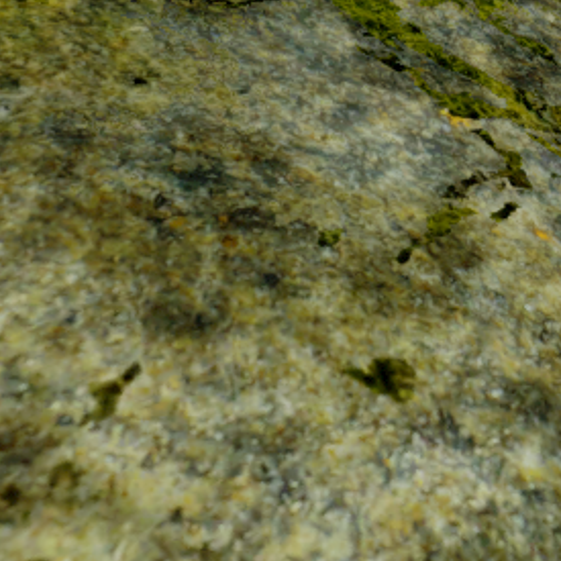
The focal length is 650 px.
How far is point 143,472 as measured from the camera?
1.98 ft

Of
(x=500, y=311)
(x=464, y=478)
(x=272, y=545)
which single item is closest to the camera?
(x=272, y=545)

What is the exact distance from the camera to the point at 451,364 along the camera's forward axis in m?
0.74

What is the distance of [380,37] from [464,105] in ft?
0.78

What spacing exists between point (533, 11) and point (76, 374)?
1429 mm

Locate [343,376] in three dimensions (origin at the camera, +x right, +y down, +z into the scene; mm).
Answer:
(72, 105, 705)

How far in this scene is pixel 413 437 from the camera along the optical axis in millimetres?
656

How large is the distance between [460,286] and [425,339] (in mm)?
119

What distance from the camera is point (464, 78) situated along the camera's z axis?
4.14ft

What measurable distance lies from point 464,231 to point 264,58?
489 mm

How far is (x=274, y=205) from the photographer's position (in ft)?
2.96

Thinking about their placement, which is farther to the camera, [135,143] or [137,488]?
[135,143]

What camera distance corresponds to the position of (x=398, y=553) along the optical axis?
22.2 inches

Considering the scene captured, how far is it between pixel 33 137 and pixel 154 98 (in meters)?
0.19

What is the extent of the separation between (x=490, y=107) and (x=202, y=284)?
0.72 m

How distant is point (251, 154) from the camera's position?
0.98 metres

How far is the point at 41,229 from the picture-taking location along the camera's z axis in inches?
31.8

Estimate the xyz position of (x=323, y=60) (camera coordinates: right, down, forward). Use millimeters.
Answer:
(87, -393, 1208)

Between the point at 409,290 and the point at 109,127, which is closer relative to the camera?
the point at 409,290

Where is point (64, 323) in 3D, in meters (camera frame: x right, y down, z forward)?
(-0.21, 0.05, 0.71)

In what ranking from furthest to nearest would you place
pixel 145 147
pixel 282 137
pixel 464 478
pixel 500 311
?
pixel 282 137
pixel 145 147
pixel 500 311
pixel 464 478

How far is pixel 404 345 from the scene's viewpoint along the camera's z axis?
75 cm

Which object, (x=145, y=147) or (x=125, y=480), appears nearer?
(x=125, y=480)
